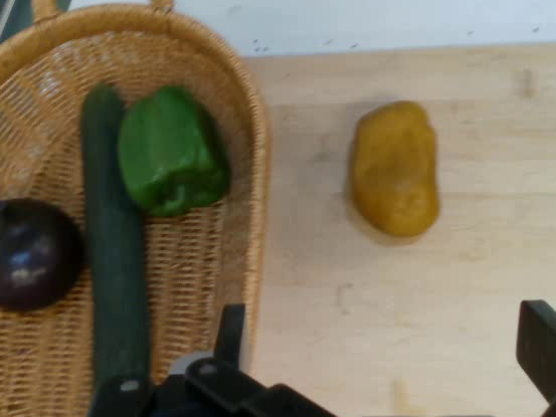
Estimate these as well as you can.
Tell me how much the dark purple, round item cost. Can't tell from a photo.
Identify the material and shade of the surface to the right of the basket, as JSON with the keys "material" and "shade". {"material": "wood", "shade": "light"}
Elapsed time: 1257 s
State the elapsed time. 1257 s
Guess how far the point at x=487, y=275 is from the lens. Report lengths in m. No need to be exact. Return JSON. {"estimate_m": 0.40}
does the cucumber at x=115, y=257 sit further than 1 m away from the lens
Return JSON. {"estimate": false}
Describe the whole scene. A woven basket on the left holds a green bell pepper, a long dark green cucumber and a round, dark purple vegetable. A yellowish-brown, potato-like item lies by itself to the right of the basket, on a pale wooden surface. Black gripper parts show at the bottom and right edges.
